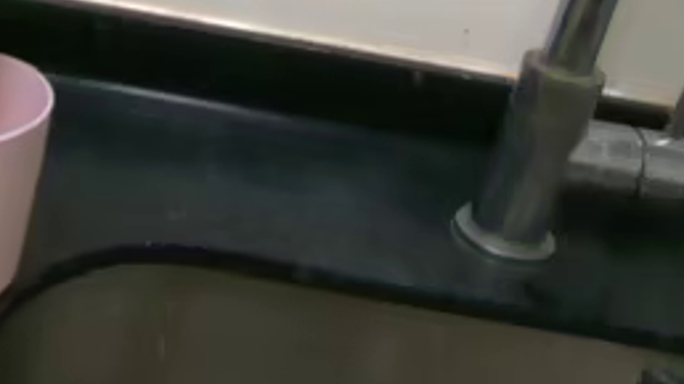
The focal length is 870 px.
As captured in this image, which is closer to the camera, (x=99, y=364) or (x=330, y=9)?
(x=99, y=364)

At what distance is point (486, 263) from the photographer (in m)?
0.42

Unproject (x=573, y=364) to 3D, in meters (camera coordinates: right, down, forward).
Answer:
(0.096, 0.072, 0.401)

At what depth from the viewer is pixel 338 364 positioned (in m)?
0.39

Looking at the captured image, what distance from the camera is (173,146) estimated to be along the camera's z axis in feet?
1.45

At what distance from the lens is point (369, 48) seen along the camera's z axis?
0.49 m

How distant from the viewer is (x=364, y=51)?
19.07 inches

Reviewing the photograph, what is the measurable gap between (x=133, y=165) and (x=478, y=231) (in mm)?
168

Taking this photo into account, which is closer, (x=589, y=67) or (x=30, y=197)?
(x=30, y=197)

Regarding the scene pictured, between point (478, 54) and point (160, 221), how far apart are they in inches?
8.41

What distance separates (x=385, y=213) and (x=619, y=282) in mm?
109

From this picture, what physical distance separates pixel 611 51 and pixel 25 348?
35.1 centimetres

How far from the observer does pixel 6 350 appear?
311mm

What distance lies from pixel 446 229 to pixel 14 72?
0.713 feet

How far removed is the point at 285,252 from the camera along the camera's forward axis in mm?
387

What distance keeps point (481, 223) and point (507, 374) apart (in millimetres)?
70

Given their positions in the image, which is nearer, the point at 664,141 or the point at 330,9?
the point at 664,141

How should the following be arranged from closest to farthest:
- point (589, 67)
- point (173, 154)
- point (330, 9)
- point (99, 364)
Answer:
point (99, 364), point (589, 67), point (173, 154), point (330, 9)

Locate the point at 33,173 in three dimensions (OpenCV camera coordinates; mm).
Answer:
(-113, -6, 307)

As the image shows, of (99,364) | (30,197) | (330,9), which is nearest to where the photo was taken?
(30,197)

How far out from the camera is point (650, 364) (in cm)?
40.2

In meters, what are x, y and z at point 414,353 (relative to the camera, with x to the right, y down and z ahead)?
(0.029, 0.068, 0.394)

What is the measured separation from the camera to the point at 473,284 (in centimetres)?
40.2
